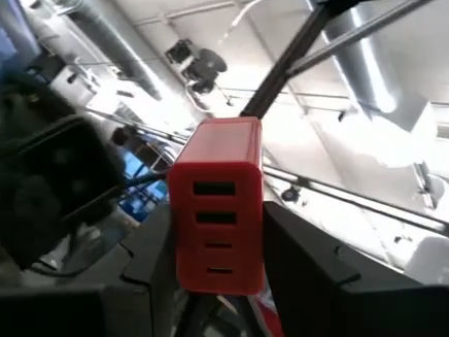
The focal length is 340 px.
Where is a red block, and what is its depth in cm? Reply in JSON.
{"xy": [215, 173], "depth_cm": 9.4}
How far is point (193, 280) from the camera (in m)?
0.102
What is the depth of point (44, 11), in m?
3.956
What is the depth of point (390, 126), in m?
2.113
